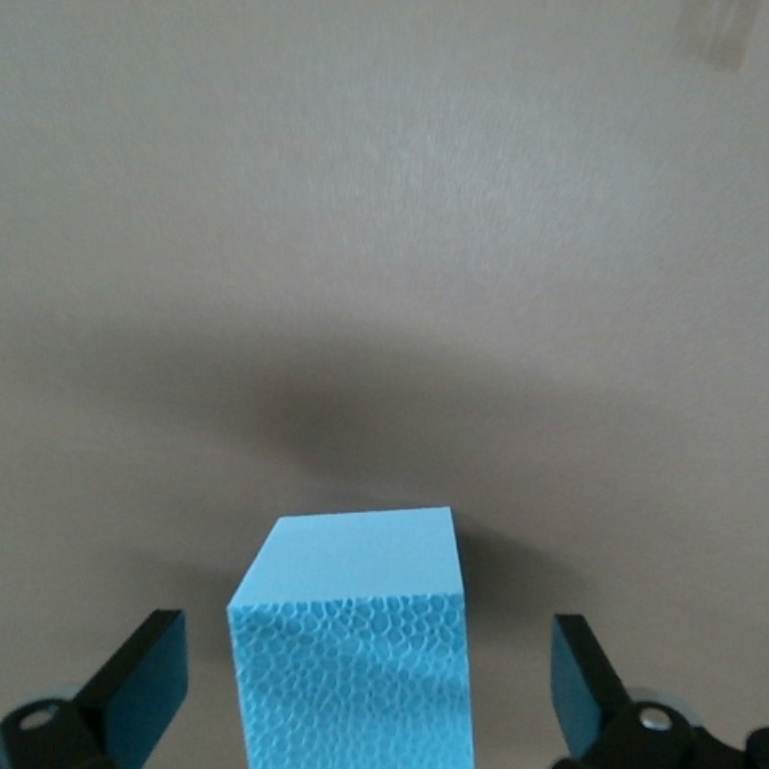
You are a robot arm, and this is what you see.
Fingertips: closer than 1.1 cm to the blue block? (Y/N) N
